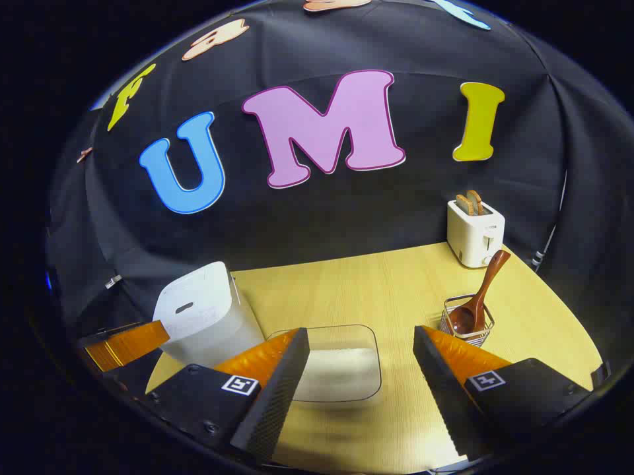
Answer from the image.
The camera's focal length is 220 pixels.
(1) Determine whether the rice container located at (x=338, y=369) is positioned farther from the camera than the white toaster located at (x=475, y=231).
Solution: no
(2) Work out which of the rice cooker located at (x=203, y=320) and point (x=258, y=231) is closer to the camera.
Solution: rice cooker located at (x=203, y=320)
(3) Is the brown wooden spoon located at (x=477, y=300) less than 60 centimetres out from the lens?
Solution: yes
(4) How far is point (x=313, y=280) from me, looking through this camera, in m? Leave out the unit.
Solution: 0.669
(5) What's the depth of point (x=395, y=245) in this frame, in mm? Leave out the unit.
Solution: 693
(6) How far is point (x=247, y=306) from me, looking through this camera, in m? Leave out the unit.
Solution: 0.485
